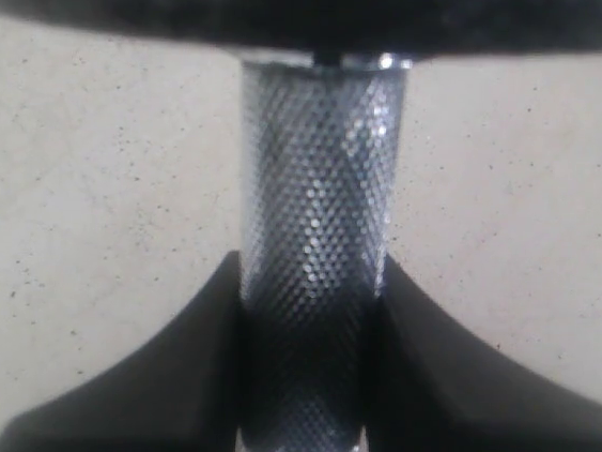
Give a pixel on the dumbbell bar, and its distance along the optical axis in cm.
x=318, y=171, 8.6 centimetres
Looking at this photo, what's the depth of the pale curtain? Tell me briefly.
I can't see the pale curtain here.
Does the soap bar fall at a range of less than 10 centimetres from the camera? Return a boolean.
This photo doesn't show any soap bar.
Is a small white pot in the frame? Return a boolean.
false
